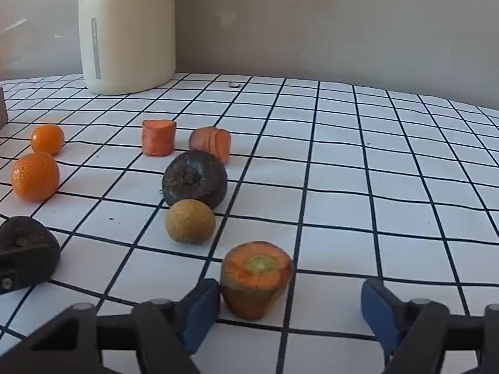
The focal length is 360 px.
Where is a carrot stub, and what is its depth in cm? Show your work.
Location: (255, 278)
Edge pixels: (223, 259), (279, 296)
Apparent size = sqrt((279 - 223)**2 + (296 - 259)**2) = 67 px
Physical size ~ 2.7 cm
Depth = focal length * physical size / apparent size = 360 * 2.7 / 67 = 14.5 cm
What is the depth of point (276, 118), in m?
0.36
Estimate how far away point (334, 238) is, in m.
0.22
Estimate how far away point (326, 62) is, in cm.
49.2
